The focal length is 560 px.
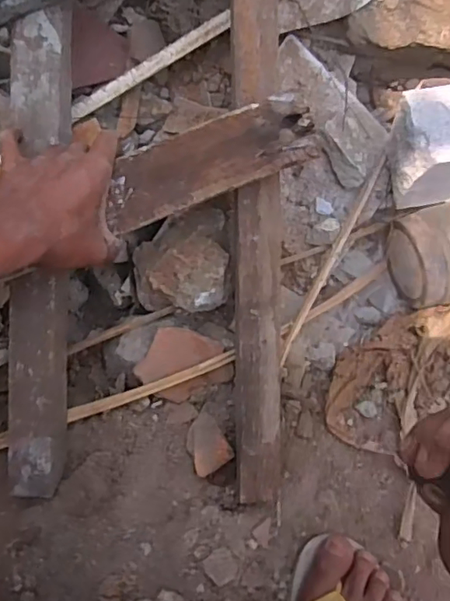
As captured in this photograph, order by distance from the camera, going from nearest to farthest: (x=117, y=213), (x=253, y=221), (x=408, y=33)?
1. (x=117, y=213)
2. (x=253, y=221)
3. (x=408, y=33)

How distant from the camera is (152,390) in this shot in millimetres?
571

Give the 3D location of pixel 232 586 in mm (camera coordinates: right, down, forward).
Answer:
(7, 258, 521)

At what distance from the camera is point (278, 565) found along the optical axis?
531 millimetres

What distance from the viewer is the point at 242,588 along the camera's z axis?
0.522 m

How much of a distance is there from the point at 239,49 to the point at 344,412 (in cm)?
37.2

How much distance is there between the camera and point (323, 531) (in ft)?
1.774

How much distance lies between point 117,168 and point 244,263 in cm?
13.8

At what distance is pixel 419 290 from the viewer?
561 millimetres

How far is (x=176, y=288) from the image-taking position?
21.47 inches

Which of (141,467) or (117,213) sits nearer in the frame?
(117,213)

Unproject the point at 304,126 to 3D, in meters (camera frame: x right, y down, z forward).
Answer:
(0.064, -0.141, 0.446)

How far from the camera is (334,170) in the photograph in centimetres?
58.0

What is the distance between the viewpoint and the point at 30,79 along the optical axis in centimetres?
45.1

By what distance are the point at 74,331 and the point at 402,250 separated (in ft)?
1.244

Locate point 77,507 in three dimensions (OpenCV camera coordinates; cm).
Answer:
(-13.7, 19.2, 53.1)

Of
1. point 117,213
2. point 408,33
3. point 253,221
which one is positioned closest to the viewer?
point 117,213

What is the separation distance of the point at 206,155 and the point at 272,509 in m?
0.338

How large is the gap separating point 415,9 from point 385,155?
0.141 m

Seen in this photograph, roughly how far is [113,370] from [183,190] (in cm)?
25.5

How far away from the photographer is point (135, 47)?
55.1 cm

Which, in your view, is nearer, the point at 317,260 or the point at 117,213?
the point at 117,213
